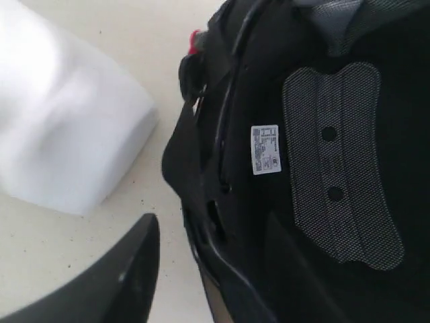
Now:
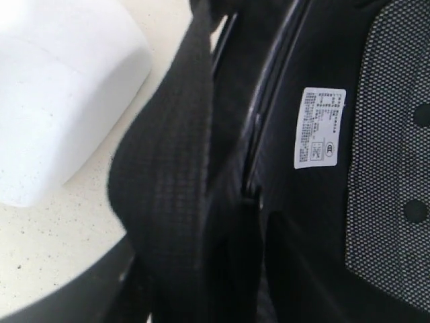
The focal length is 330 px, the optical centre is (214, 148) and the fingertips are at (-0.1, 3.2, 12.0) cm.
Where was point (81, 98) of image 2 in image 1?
[121, 140]
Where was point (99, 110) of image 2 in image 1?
[130, 147]
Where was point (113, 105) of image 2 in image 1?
[136, 145]
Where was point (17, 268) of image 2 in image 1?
[67, 267]
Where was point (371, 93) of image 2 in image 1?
[293, 124]
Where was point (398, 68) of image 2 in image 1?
[304, 109]
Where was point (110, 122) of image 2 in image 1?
[134, 157]
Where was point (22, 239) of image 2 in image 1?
[71, 245]
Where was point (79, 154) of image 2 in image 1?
[115, 179]
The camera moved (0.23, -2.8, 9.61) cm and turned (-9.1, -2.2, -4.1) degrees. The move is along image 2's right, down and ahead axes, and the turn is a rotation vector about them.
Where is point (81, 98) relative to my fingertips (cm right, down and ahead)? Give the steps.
In image 1: (121, 140)
Lens distortion: small
With the camera's turn undone = (121, 140) rotated by (9.1, 2.2, 4.1) degrees = (136, 81)
Disparity in x = 136 − 81 = 55 px
Pixels from centre = 136 − 214 = -78 px
Depth = (focal length × move right − pixels from centre × move ahead) / disparity = (330 × 0.23 − (-78) × 9.61) / 55 = (75.9 − (-749.58)) / 55 = 825.48 / 55 = 15.0 cm
Right of the camera = (x − centre x) × depth / focal length = (81 − 214) × 15.0 / 330 = -6.0 cm
Down from the camera = (y − centre y) × depth / focal length = (98 − 148) × 15.0 / 330 = -2.3 cm
Offset = (right, down, depth) − fingertips = (-6.0, -2.3, 15.0) − (-0.1, 3.2, 12.0) = (-5.9, -5.5, 3.0) cm
Between the fingers? no
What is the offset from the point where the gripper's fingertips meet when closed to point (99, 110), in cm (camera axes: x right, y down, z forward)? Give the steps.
In image 1: (130, 147)
Lens distortion: small
With the camera's turn undone = (130, 147) rotated by (9.1, 2.2, 4.1) degrees = (144, 89)
Disparity in x = 144 − 99 = 45 px
Pixels from centre = 144 − 214 = -70 px
Depth = (focal length × move right − pixels from centre × move ahead) / disparity = (330 × 0.23 − (-70) × 9.61) / 45 = (75.9 − (-672.7)) / 45 = 748.6 / 45 = 16.6 cm
Right of the camera = (x − centre x) × depth / focal length = (99 − 214) × 16.6 / 330 = -5.8 cm
Down from the camera = (y − centre y) × depth / focal length = (110 − 148) × 16.6 / 330 = -1.9 cm
Offset = (right, down, depth) − fingertips = (-5.8, -1.9, 16.6) − (-0.1, 3.2, 12.0) = (-5.7, -5.1, 4.6) cm
Between the fingers? no
